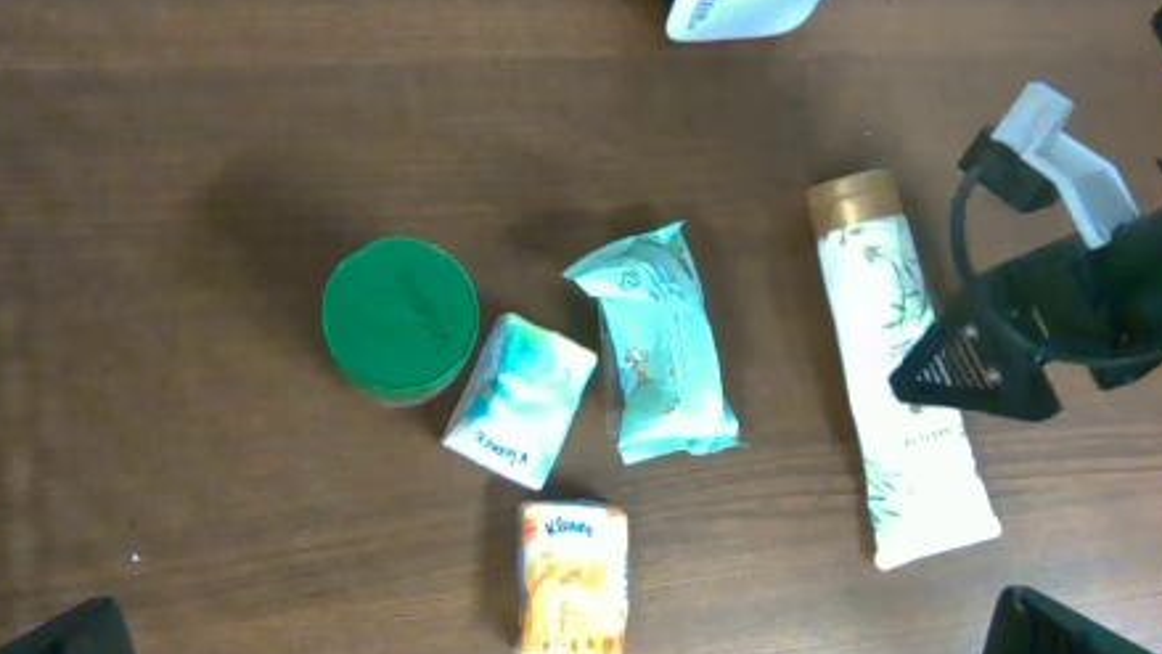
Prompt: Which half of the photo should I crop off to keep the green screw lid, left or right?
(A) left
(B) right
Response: (B) right

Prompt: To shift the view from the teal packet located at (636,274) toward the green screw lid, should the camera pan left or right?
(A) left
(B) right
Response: (A) left

